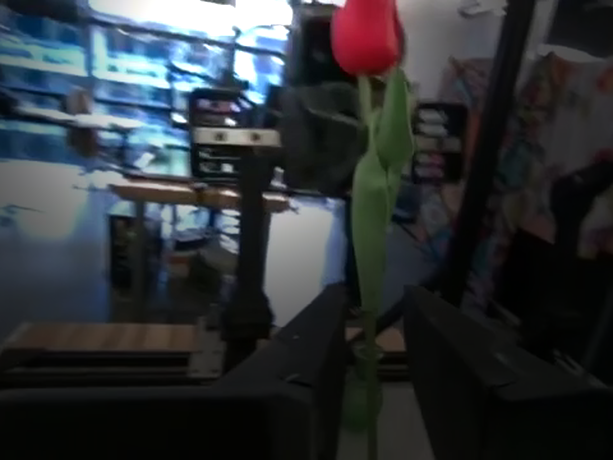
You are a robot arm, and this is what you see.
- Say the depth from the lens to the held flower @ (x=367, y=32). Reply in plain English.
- 0.19 metres.
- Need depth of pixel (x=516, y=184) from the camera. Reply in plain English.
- I'd estimate 2.69 metres.
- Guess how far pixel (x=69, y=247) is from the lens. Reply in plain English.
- Around 3.17 metres.
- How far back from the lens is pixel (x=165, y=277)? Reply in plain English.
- Estimated at 2.42 metres.
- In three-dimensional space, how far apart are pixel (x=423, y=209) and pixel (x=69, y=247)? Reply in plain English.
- Best guess: 2.91 metres.
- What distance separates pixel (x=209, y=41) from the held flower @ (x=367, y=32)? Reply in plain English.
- About 4.72 metres, straight-line.
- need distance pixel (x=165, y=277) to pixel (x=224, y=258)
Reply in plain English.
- approx 0.40 metres
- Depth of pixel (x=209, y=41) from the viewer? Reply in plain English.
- Its depth is about 4.39 metres.
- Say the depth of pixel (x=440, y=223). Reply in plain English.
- That's 3.53 metres.
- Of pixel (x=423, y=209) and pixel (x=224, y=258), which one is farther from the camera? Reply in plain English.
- It would be pixel (x=423, y=209).
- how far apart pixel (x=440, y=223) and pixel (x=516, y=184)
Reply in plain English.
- Close to 0.91 metres.
